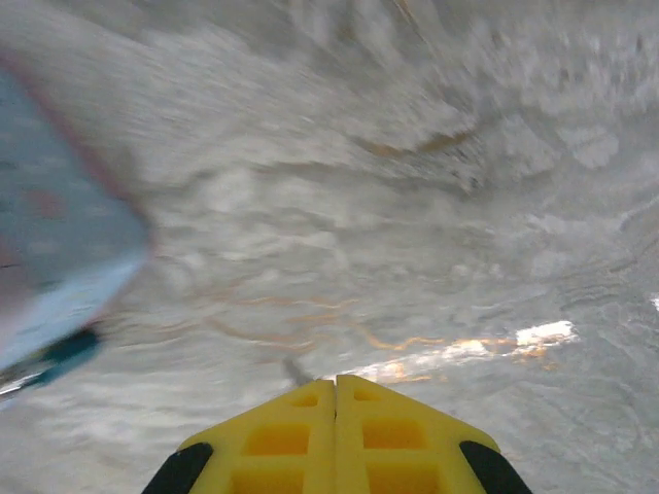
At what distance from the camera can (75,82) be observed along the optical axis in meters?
0.17

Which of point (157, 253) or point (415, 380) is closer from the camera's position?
point (415, 380)

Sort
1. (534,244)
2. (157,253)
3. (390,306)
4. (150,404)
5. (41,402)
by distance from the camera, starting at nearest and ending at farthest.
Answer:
1. (534,244)
2. (390,306)
3. (157,253)
4. (150,404)
5. (41,402)

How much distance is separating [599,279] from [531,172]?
4.1 centimetres

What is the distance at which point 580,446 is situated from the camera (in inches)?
5.72

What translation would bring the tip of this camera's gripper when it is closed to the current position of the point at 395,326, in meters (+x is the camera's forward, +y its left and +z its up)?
(0.061, -0.024, 0.005)

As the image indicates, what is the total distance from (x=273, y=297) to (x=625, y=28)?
14.5 cm

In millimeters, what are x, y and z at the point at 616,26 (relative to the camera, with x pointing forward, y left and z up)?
(110, -79, 61)

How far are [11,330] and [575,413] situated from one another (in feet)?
0.64

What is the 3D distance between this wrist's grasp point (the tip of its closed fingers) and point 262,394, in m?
0.10

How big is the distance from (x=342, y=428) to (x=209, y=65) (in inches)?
5.35

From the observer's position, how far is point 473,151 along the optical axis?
0.13 meters

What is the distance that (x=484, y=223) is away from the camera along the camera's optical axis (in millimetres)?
134

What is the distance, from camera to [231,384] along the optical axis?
0.619 ft

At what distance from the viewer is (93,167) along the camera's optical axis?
172 mm

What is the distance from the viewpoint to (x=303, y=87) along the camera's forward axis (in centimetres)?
14.0

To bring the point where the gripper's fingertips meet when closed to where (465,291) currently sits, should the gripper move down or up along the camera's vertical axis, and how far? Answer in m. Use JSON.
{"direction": "up", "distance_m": 0.020}

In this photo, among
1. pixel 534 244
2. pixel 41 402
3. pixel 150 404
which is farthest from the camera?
pixel 41 402

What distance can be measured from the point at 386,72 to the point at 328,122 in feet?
0.08

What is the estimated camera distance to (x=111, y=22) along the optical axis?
156mm

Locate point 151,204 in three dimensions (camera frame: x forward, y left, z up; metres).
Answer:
(0.174, 0.078, 0.019)

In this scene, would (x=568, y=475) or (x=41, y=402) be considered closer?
(x=568, y=475)

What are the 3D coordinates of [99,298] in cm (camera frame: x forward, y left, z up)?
(17.7, 10.3, -2.3)

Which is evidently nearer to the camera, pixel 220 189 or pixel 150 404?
pixel 220 189

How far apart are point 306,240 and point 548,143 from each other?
8.8 centimetres

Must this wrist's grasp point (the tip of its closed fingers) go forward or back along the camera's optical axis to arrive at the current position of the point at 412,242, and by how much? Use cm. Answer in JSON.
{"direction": "forward", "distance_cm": 5.0}

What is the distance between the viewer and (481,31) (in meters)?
0.12
